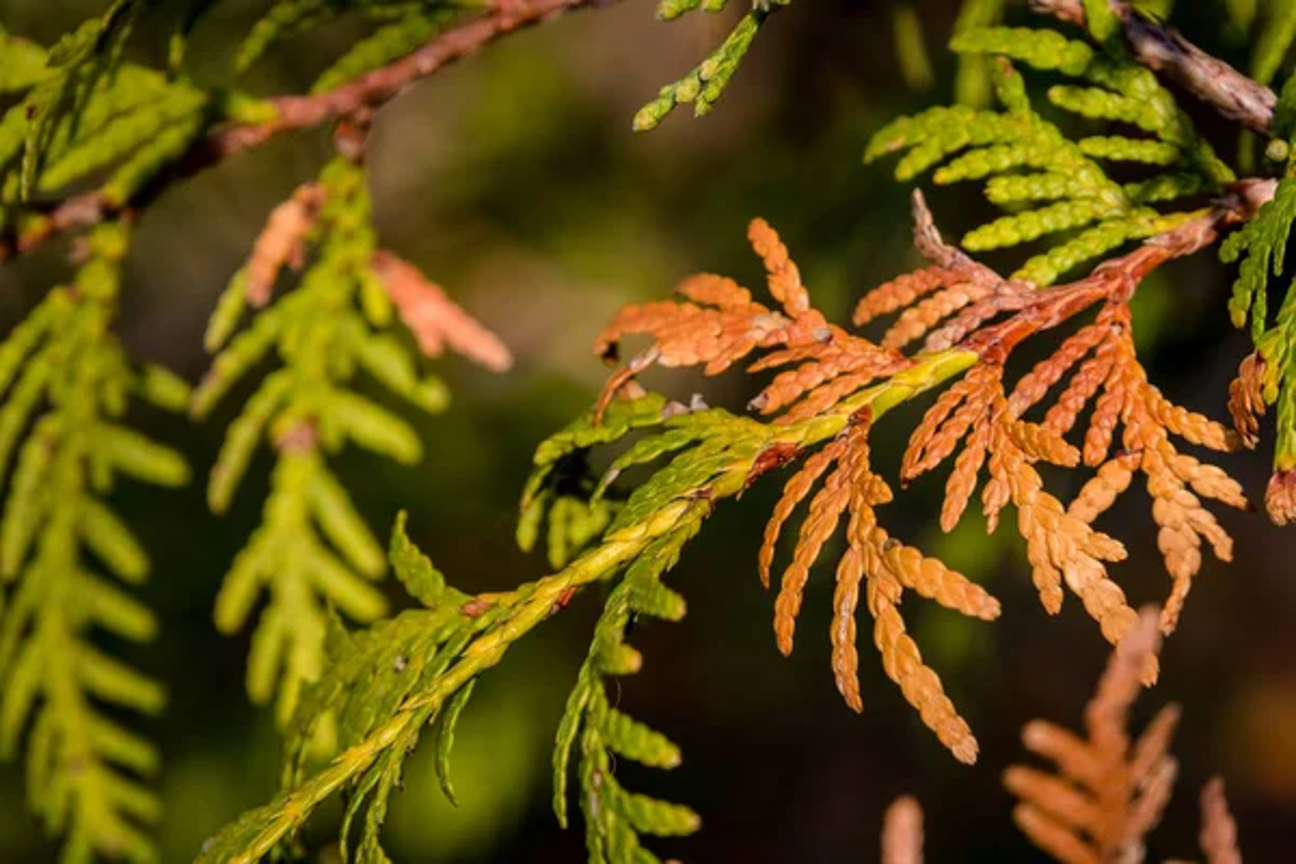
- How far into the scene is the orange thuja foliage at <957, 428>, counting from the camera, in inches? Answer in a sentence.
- The depth of the orange thuja foliage at <957, 428> is 5.8 in.
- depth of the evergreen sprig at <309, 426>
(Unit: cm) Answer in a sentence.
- The evergreen sprig at <309, 426> lies at roughly 19.6 cm from the camera.
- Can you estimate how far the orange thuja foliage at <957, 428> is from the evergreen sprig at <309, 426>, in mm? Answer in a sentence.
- distance from the evergreen sprig at <309, 426> to the orange thuja foliage at <957, 428> is roughly 84 mm
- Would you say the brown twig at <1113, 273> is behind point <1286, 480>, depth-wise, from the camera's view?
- Yep
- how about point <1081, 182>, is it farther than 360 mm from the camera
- Nope
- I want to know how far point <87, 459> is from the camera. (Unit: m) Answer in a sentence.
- The camera is separated from point <87, 459> by 0.204 m.
